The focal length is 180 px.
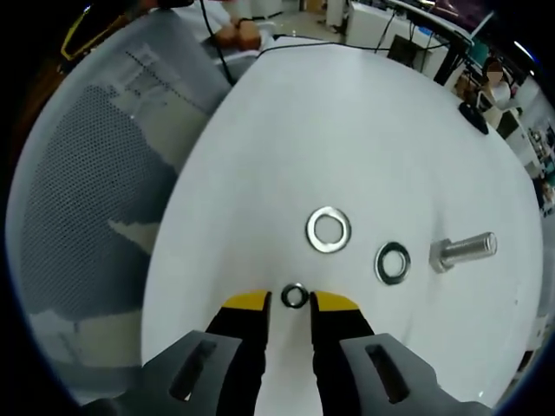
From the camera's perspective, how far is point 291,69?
0.684 ft

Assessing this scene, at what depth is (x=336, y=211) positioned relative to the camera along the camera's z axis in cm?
14.0

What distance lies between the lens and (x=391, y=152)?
0.158 meters

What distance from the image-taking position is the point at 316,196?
144 mm

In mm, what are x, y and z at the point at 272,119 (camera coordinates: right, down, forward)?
(-11, -95, 173)

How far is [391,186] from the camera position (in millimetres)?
146

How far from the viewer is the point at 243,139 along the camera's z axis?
0.165 metres

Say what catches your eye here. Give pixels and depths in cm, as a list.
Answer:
- tabletop [364,113]: 17.6 cm
- small washer [295,295]: 12.1 cm

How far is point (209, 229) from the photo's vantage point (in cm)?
13.8

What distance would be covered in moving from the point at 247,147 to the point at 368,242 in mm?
133

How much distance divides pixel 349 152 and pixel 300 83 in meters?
0.123

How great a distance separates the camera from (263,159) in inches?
6.16

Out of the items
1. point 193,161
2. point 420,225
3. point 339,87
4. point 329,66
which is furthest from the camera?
point 329,66

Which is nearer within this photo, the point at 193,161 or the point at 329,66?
the point at 193,161

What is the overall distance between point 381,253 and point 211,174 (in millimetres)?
159

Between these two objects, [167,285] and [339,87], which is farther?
[339,87]

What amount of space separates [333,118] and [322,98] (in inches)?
1.45

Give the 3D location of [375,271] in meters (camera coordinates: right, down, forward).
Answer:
(0.071, 0.046, 0.124)
